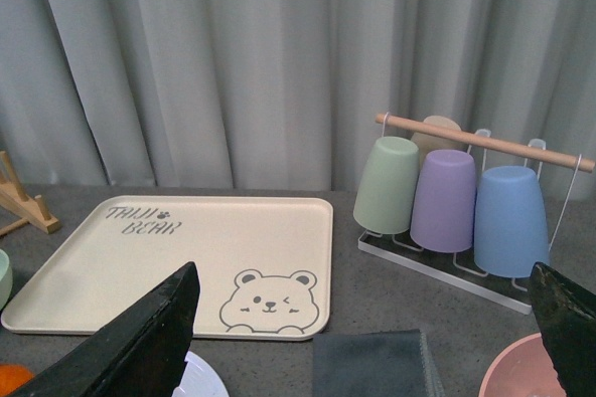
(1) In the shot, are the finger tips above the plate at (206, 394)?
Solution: Yes.
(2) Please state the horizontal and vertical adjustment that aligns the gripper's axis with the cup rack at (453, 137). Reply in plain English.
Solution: In the gripper's own frame, pointing the fingers straight at the cup rack at (453, 137) calls for a shift of 15.1 cm to the right and 12.7 cm down.
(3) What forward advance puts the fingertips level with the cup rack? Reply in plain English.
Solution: Along where the gripper points, the separation between its tips and the cup rack is 37.7 cm.
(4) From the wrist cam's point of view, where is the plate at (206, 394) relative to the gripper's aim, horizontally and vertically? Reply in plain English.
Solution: Lining up the fingers on the plate means moving them 11.0 cm to the left and 26.7 cm down.
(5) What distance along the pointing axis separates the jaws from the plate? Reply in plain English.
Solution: The plate lies ahead of the gripper tips, along the gripper axis, by 13.3 cm.
